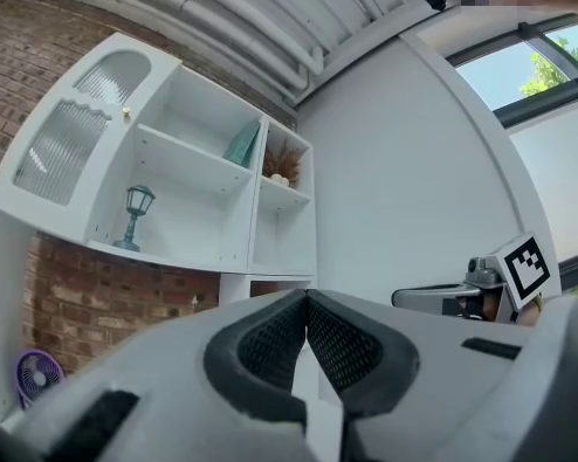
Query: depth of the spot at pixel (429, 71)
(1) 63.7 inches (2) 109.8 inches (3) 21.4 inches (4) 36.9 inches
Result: (3) 21.4 inches
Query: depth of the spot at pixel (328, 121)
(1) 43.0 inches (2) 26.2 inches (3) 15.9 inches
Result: (1) 43.0 inches
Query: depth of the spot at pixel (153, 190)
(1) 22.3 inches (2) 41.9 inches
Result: (1) 22.3 inches
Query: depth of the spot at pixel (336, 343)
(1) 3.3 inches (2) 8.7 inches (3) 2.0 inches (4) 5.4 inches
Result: (1) 3.3 inches
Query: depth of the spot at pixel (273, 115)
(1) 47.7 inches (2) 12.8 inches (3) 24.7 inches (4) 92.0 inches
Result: (1) 47.7 inches
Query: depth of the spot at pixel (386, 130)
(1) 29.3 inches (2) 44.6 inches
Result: (1) 29.3 inches
